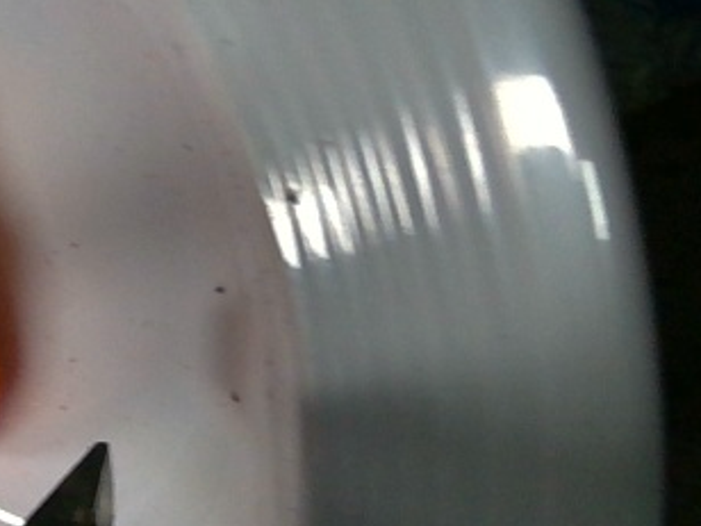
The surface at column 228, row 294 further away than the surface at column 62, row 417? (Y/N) N
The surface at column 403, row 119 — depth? 6.8 cm
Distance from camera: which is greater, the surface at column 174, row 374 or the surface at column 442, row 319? the surface at column 174, row 374
